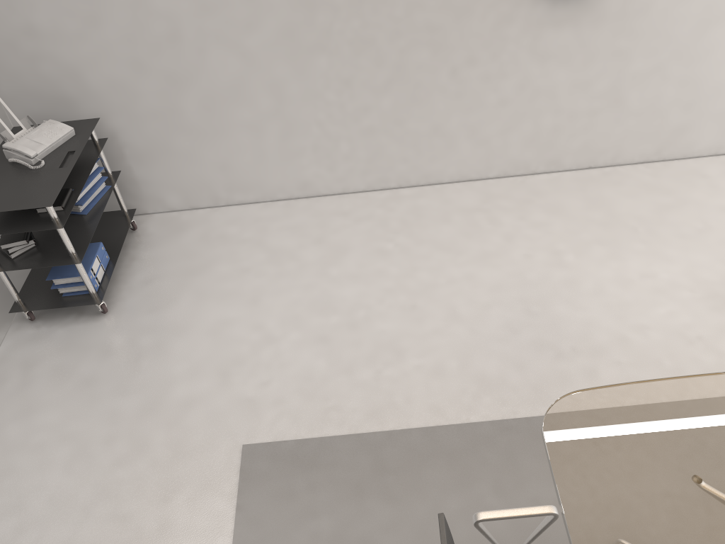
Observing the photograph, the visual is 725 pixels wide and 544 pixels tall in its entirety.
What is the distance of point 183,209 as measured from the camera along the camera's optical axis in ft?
15.4

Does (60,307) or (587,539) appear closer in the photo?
(587,539)

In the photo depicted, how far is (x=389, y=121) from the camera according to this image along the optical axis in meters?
4.31

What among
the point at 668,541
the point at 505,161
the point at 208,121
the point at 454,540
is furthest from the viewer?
the point at 505,161

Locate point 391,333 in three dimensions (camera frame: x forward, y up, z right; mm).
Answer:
(3583, -354, 164)

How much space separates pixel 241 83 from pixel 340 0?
82cm

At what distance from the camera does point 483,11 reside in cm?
385

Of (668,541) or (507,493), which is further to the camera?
(507,493)

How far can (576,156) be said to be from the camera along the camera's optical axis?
4.57 metres

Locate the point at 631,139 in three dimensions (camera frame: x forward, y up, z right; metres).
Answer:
(4.51, 0.95, 1.93)

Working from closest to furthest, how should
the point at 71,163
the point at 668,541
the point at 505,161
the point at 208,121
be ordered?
the point at 668,541 → the point at 71,163 → the point at 208,121 → the point at 505,161

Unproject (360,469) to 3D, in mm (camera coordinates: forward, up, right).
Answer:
(2949, -929, -8)

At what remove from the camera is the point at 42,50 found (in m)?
3.86

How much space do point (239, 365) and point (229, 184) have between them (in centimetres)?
160

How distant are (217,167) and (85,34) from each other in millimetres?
1159

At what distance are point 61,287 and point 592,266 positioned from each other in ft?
10.7

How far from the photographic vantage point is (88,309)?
3.96m

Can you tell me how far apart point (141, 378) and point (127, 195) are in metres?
1.66

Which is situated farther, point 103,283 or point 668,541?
point 103,283

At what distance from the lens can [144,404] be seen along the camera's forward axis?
11.0 ft

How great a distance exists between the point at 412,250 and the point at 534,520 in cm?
191

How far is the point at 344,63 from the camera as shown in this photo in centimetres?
402

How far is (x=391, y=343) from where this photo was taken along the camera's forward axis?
353 centimetres
